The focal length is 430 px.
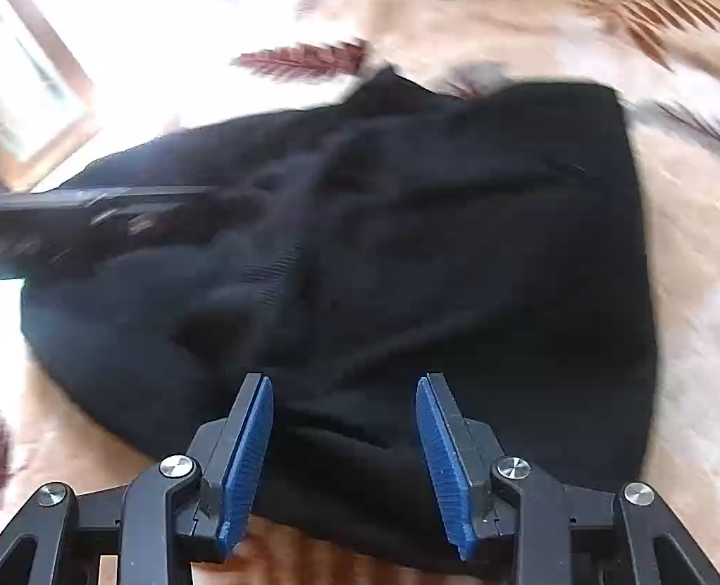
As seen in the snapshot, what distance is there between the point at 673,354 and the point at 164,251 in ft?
0.789

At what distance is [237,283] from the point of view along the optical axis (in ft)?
0.570

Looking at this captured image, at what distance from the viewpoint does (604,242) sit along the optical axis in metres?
0.125

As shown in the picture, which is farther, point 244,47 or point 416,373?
point 244,47

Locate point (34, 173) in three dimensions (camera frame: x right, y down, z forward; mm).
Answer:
(-1784, -635, 1810)

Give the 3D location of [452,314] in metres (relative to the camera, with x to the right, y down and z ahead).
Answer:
(0.030, 0.007, 0.139)

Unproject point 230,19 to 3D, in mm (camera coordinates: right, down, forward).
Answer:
(-445, -950, 1239)

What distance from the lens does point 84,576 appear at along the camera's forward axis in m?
0.057

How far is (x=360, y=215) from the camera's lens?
160 mm

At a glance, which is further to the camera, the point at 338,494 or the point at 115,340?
the point at 115,340

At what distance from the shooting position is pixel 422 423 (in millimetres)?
108

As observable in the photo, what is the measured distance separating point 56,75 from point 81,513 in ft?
7.440

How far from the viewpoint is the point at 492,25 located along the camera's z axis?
263mm

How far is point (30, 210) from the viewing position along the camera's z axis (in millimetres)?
87

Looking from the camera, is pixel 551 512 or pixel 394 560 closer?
pixel 551 512

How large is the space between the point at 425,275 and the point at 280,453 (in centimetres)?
7.8

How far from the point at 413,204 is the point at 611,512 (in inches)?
4.67

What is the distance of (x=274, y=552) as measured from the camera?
13.5 cm

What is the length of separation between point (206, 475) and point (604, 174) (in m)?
0.149

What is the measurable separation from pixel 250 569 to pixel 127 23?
203.6 centimetres

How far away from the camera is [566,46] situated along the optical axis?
227mm

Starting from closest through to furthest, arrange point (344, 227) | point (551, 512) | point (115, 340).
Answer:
point (551, 512) → point (344, 227) → point (115, 340)

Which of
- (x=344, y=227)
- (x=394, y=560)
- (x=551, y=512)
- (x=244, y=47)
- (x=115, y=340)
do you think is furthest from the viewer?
(x=244, y=47)
